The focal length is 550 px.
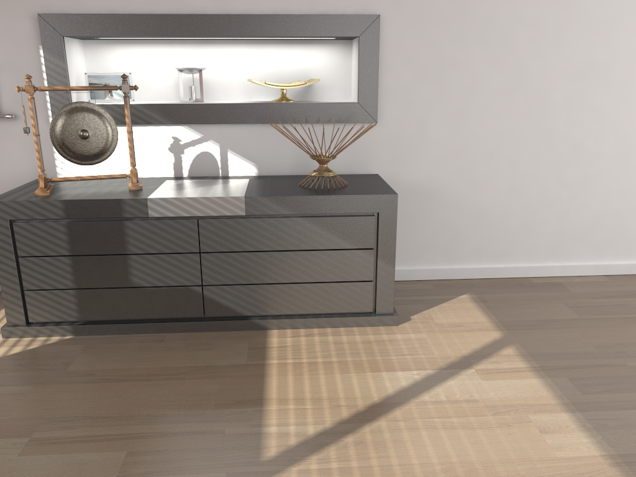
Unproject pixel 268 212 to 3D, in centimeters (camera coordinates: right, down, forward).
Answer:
(-21, -11, 233)

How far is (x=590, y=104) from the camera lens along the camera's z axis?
2855 millimetres

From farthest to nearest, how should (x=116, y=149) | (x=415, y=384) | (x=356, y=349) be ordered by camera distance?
(x=116, y=149)
(x=356, y=349)
(x=415, y=384)

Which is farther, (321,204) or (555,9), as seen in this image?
(555,9)

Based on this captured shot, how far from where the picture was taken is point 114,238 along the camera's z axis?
7.61 feet

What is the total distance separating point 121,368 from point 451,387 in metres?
1.26

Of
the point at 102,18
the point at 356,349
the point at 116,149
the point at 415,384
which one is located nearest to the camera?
the point at 415,384

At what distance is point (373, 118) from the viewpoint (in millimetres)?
2784

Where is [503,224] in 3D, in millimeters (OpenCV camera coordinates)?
(1014, -76, 3013)

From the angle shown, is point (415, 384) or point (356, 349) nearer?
point (415, 384)

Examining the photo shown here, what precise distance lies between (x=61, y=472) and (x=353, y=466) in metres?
0.84

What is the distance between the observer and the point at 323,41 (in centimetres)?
292

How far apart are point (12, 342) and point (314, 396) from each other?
136cm

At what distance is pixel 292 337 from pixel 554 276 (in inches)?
63.8

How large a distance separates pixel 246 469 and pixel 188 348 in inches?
31.8

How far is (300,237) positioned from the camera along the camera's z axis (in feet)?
7.78

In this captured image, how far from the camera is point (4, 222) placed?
2269mm

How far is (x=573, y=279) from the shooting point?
10.0ft

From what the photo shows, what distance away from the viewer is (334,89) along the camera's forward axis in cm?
299

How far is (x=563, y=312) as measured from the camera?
104 inches

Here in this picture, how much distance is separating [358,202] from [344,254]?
9.4 inches

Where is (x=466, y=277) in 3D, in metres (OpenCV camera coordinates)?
(0.83, 0.22, 3.06)

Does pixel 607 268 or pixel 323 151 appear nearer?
pixel 323 151
